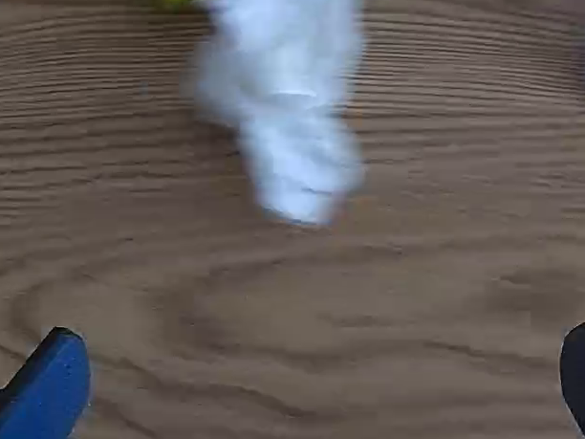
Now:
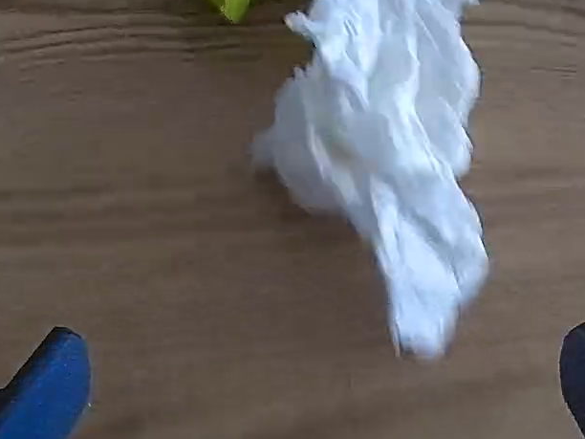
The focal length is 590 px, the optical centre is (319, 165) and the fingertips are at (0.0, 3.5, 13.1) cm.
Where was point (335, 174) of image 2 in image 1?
[236, 106]
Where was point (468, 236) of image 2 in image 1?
[347, 154]
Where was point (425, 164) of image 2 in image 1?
[309, 103]
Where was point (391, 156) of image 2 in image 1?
[280, 96]
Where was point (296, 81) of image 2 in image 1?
[210, 44]
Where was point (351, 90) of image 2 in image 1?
[249, 50]
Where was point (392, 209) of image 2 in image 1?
[279, 133]
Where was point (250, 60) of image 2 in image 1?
[197, 37]
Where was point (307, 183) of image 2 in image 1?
[218, 107]
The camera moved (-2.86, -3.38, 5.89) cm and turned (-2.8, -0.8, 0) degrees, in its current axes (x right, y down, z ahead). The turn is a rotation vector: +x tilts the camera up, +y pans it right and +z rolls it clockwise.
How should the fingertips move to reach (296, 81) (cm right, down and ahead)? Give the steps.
In image 1: (210, 44)
Lens distortion: small
With the camera's turn undone = (210, 44) rotated by (2.8, 0.8, 0) degrees = (217, 14)
Disparity in x = 217 − 296 = -79 px
Pixels from centre = 217 − 319 = -102 px
Depth = (focal length × move right − pixels from centre × move ahead) ÷ disparity = (590 × (-2.86) − (-102) × 5.89) ÷ (-79) = (-1687.4 − (-600.78)) ÷ (-79) = -1086.62 ÷ (-79) = 13.8 cm
Right of the camera = (x − centre x) × depth ÷ focal length = (296 − 319) × 13.8 ÷ 590 = -0.5 cm
Down from the camera = (y − centre y) × depth ÷ focal length = (81 − 165) × 13.8 ÷ 590 = -2.0 cm
From the fingertips = (right, down, depth) − fingertips = (-0.5, -2.0, 13.8) − (0.0, 3.5, 13.1) = (-0.5, -5.5, 0.7) cm
Between the fingers? no
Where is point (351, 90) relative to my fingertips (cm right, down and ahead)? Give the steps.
In image 1: (249, 50)
Lens distortion: small
With the camera's turn undone = (249, 50) rotated by (2.8, 0.8, 0) degrees = (257, 20)
Disparity in x = 257 − 351 = -94 px
Pixels from centre = 257 − 319 = -62 px
Depth = (focal length × move right − pixels from centre × move ahead) ÷ disparity = (590 × (-2.86) − (-62) × 5.89) ÷ (-94) = (-1687.4 − (-365.18)) ÷ (-94) = -1322.22 ÷ (-94) = 14.1 cm
Right of the camera = (x − centre x) × depth ÷ focal length = (351 − 319) × 14.1 ÷ 590 = 0.8 cm
Down from the camera = (y − centre y) × depth ÷ focal length = (90 − 165) × 14.1 ÷ 590 = -1.8 cm
From the fingertips = (right, down, depth) − fingertips = (0.8, -1.8, 14.1) − (0.0, 3.5, 13.1) = (0.8, -5.3, 1.0) cm
Between the fingers? no
